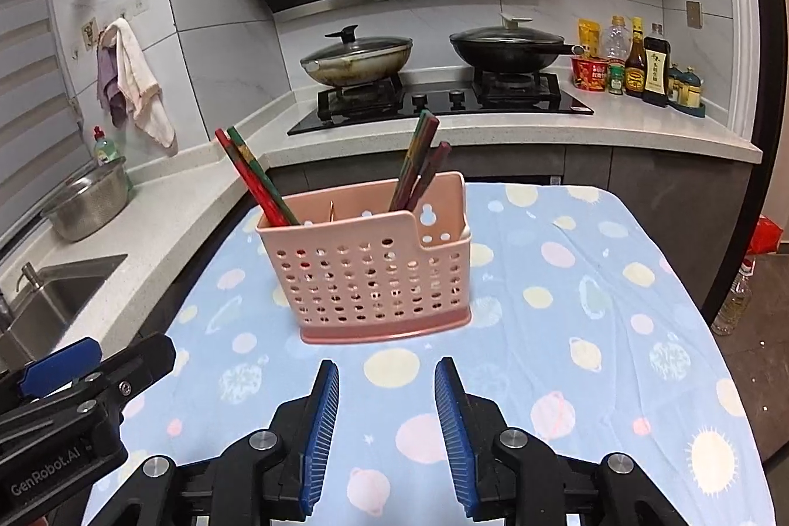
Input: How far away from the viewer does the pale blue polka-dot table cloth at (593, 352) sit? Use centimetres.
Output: 31.3
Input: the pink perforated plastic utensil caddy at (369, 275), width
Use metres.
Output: 0.179
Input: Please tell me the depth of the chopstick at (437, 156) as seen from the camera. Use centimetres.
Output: 23.8
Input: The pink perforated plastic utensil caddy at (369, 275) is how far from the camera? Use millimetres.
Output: 323
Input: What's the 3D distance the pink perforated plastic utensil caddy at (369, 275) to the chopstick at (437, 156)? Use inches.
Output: 5.0
